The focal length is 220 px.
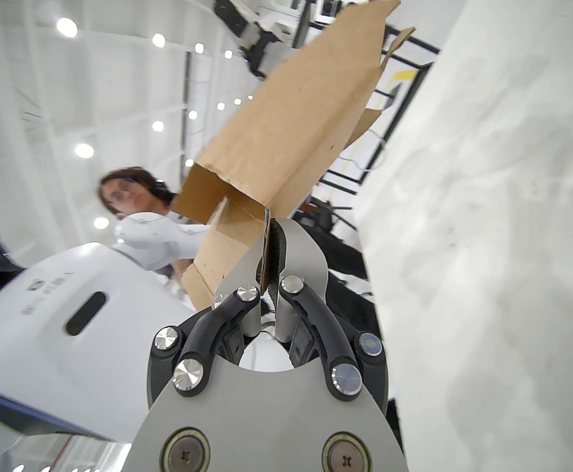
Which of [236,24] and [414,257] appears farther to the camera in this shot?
[414,257]

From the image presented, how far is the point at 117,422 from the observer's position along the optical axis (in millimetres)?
267

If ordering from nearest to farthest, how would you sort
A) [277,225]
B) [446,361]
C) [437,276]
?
1. [277,225]
2. [446,361]
3. [437,276]

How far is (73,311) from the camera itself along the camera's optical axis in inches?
11.05

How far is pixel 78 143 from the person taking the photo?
10.353 feet

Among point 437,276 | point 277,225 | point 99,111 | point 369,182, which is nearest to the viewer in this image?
point 277,225

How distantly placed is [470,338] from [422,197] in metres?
0.216

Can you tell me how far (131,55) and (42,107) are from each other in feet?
5.072

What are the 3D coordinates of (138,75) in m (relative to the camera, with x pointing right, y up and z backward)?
(-2.232, 2.619, -3.470)

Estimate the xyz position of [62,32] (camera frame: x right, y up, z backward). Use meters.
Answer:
(-2.604, 2.492, -2.352)

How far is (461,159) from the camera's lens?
0.873ft

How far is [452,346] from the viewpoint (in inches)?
7.77

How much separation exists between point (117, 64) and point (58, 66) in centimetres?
82.7

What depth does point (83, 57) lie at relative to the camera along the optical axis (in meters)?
2.704

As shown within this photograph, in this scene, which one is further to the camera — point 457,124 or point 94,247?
point 94,247

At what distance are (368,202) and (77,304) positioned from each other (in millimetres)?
590

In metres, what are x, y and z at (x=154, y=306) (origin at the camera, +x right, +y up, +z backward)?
(-0.194, -0.126, -0.353)

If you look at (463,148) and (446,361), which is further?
(463,148)

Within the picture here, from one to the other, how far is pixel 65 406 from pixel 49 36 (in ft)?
13.492

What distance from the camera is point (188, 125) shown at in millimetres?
4758

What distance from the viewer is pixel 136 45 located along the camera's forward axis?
320.9cm

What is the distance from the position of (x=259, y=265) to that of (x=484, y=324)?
8.79 inches

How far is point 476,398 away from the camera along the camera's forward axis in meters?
0.156
